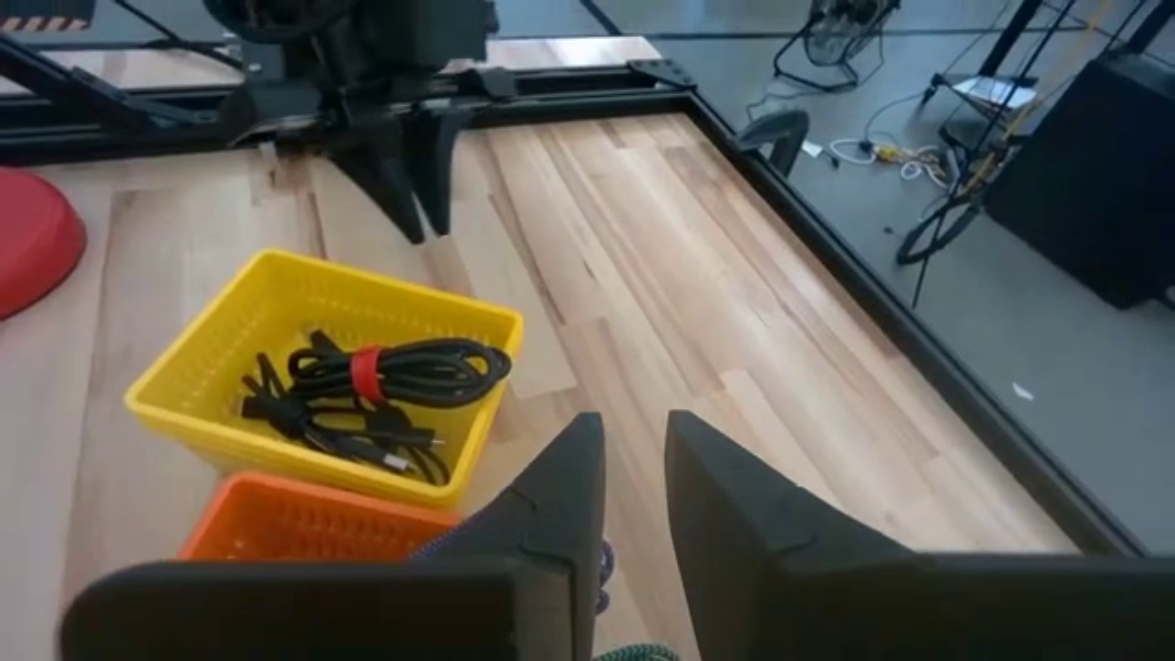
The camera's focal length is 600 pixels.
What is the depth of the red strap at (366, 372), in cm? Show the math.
Physical size ≈ 2.5 cm
Edge pixels: (365, 348), (368, 399)
Apparent size = √((368 - 365)² + (399 - 348)²) = 51 px
Depth = focal length × physical size / apparent size = 600 × 2.5 / 51 = 29.4 cm
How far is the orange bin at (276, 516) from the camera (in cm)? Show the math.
Physical size ≈ 9.3 cm
Edge pixels: (204, 515), (454, 515)
Apparent size = 454 - 204 = 250 px
Depth = focal length × physical size / apparent size = 600 × 9.3 / 250 = 22.3 cm
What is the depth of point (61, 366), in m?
0.340
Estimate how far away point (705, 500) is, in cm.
8.1
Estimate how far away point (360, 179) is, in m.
0.361
